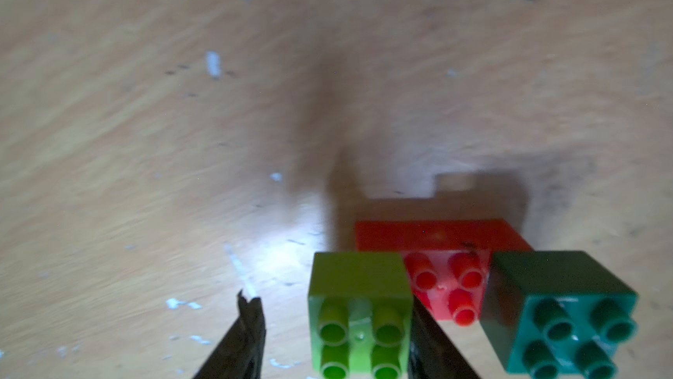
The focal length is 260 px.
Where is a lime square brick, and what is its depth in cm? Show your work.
Pixel: (360, 298)
Edge pixels: (309, 317), (411, 318)
Size in the image = √((411 − 309)² + (318 − 317)²) = 102 px
Real size ≈ 3.0 cm
Distance = focal length × real size ÷ size in the image = 260 × 3.0 ÷ 102 = 7.6 cm
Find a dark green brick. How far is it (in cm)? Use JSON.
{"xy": [557, 323], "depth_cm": 7.8}
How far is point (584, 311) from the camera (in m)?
0.076
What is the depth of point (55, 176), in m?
0.111
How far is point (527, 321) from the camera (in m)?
0.078
